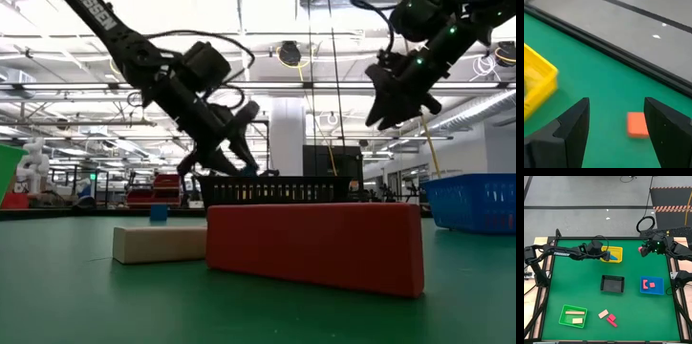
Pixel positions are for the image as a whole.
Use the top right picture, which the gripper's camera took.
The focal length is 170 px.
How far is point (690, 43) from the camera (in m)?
1.393
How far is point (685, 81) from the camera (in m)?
0.288
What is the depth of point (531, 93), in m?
0.255
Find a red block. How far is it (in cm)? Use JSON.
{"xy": [637, 124], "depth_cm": 24.3}
